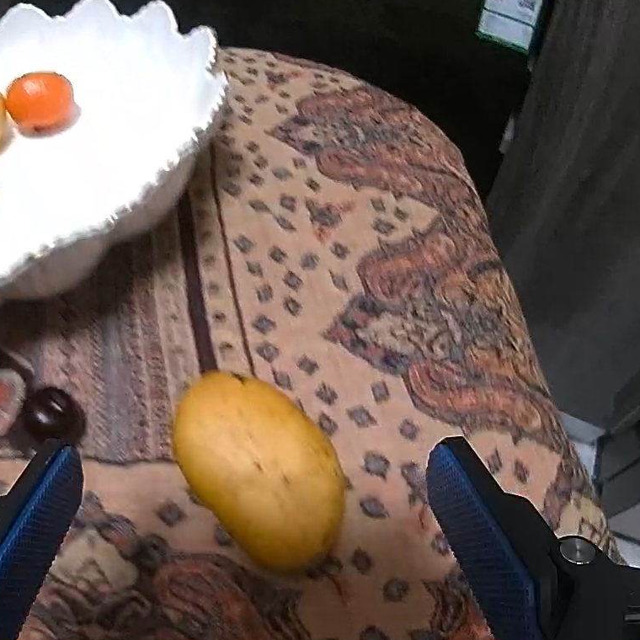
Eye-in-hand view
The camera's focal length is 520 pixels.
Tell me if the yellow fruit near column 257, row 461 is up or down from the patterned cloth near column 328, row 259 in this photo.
down
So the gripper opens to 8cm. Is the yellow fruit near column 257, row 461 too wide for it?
no
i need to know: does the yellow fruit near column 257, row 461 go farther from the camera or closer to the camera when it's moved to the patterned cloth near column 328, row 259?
farther
